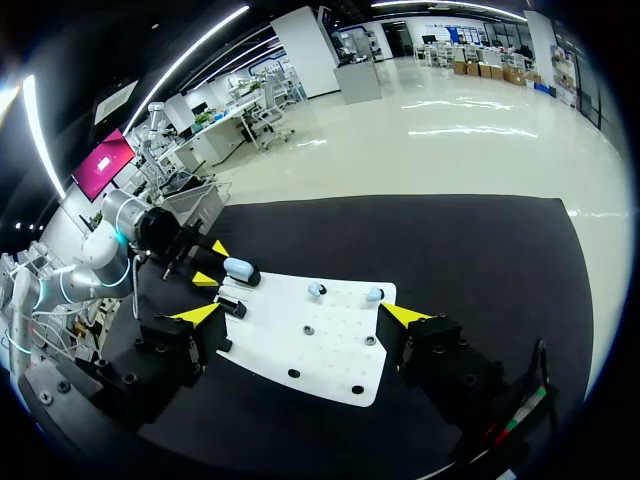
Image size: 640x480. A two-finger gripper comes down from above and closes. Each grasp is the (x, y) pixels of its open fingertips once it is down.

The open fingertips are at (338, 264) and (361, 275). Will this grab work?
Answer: No

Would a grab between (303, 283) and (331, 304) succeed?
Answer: Yes

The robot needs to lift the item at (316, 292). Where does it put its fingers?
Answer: [[306, 300], [330, 282]]

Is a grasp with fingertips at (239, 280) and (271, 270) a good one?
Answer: No

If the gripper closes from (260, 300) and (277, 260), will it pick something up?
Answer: No

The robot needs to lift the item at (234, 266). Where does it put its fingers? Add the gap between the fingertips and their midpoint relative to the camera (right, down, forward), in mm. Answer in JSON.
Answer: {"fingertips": [[224, 288], [265, 260]], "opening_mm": 88, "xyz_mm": [-106, 68, 334]}

